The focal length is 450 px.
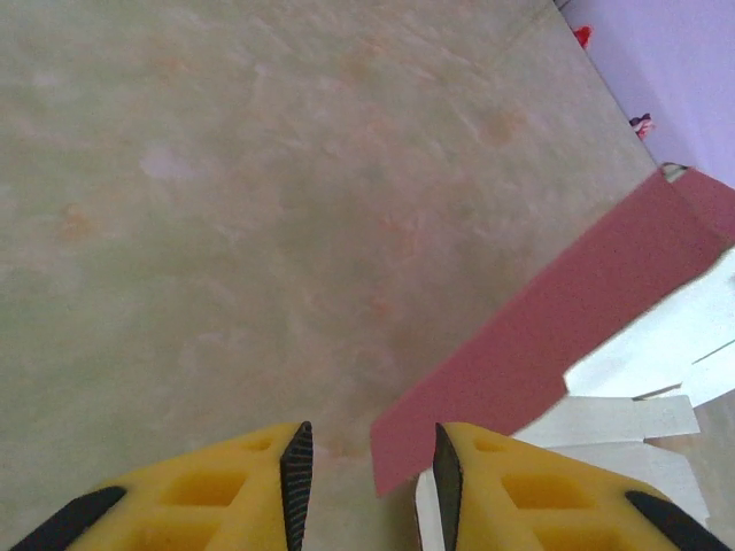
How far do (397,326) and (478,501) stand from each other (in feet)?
0.480

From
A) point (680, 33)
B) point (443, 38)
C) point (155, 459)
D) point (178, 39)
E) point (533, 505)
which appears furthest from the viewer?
point (680, 33)

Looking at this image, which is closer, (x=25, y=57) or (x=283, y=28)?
(x=25, y=57)

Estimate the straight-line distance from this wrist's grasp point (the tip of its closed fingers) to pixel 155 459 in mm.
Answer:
79

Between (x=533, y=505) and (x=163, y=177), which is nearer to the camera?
(x=533, y=505)

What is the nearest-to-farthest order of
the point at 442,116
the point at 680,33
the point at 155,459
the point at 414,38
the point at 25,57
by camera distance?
the point at 155,459
the point at 25,57
the point at 442,116
the point at 414,38
the point at 680,33

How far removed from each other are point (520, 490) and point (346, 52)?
0.907ft

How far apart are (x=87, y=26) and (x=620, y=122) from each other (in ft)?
1.972

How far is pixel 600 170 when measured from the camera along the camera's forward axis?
0.458 meters

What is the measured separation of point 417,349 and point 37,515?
14.8 cm

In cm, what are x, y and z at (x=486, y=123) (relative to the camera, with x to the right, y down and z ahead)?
(9.3, -11.9, 35.1)

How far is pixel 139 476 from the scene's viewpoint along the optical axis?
67 mm

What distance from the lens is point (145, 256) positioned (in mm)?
157

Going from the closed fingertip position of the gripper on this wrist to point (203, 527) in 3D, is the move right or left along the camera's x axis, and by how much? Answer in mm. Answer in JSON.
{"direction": "left", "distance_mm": 21}

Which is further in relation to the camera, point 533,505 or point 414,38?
point 414,38

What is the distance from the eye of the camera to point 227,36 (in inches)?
8.90

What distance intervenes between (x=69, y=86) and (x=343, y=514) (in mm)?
186

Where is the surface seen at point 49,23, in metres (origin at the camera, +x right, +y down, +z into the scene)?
(-0.123, -0.097, 0.173)

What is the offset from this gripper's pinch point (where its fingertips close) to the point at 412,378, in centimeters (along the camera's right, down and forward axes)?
(1.9, 1.7, 10.8)

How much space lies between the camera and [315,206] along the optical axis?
0.698ft

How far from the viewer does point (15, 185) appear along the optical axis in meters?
0.142

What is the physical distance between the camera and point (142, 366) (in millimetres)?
142

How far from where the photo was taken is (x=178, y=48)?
0.204 meters

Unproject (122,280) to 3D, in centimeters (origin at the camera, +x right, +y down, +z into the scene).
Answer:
(-8.2, 0.2, 14.9)

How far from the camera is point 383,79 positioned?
29.2 centimetres

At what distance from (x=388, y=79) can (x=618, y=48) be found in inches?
22.82

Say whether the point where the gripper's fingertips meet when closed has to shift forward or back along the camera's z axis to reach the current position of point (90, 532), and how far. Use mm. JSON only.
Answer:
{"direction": "back", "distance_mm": 42}
